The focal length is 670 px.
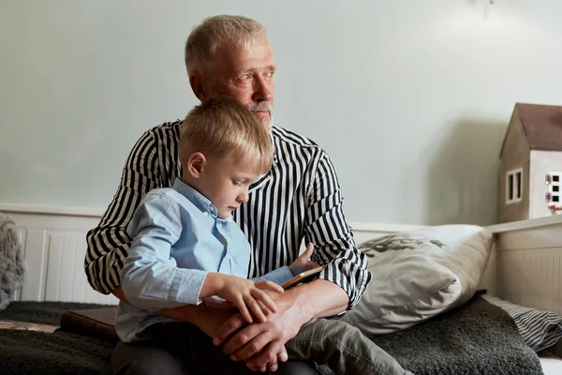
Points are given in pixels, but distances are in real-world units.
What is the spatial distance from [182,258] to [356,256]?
1.38 ft

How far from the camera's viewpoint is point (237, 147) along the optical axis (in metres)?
1.27

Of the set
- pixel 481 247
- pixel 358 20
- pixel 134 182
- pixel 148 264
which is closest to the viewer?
pixel 148 264

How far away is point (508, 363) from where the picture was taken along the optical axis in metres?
1.52

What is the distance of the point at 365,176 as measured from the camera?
2.60 meters

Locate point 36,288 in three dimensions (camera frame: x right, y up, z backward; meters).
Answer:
(-0.90, -0.37, -2.45)

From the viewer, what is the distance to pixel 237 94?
61.6 inches

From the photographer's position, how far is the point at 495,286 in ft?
8.18

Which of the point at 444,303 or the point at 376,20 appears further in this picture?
the point at 376,20

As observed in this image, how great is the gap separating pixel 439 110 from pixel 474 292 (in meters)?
0.88

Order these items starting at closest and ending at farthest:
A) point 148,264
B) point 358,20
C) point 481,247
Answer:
point 148,264 < point 481,247 < point 358,20

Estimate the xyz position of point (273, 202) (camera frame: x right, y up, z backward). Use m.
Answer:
(-0.02, -0.03, -1.56)

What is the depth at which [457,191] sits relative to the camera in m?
2.63

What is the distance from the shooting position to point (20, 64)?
2490 millimetres

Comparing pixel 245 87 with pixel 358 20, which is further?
pixel 358 20

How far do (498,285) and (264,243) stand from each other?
128 cm

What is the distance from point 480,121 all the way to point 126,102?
54.9 inches

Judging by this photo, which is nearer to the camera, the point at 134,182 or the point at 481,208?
the point at 134,182

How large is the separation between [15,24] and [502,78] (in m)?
1.91

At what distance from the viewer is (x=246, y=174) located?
4.24ft

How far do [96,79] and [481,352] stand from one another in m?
1.71

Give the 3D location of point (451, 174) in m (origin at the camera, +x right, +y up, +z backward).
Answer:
(0.68, 0.05, -2.64)

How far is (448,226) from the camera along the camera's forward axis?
231 centimetres
